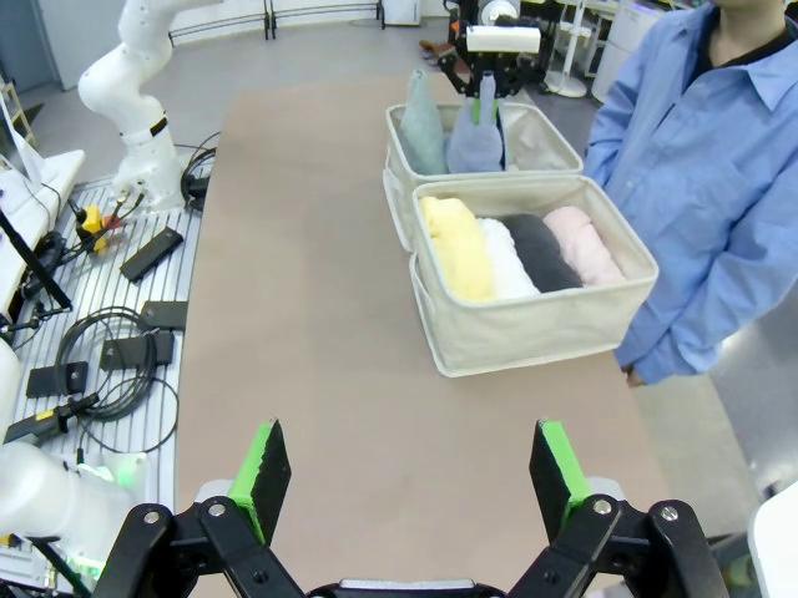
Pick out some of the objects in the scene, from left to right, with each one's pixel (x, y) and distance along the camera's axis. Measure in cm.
- yellow rolled towel: [458, 238], 56.8 cm
- beige fabric storage bin: [464, 339], 51.1 cm
- white rolled towel: [511, 280], 55.9 cm
- beige fabric storage bin: [535, 147], 77.1 cm
- dark gray rolled towel: [538, 248], 60.6 cm
- pink rolled towel: [582, 248], 60.3 cm

